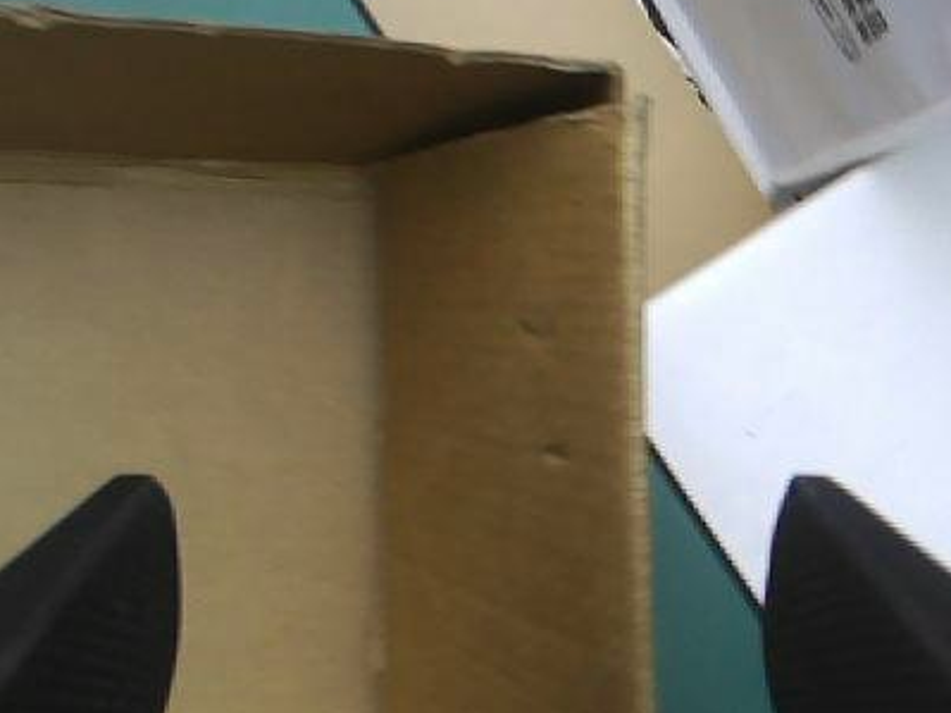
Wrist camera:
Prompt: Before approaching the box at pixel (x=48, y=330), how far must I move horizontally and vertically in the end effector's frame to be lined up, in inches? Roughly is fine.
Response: You'd move 4 inches to the left and 2 inches down.

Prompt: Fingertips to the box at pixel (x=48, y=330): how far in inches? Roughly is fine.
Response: 8 inches away.

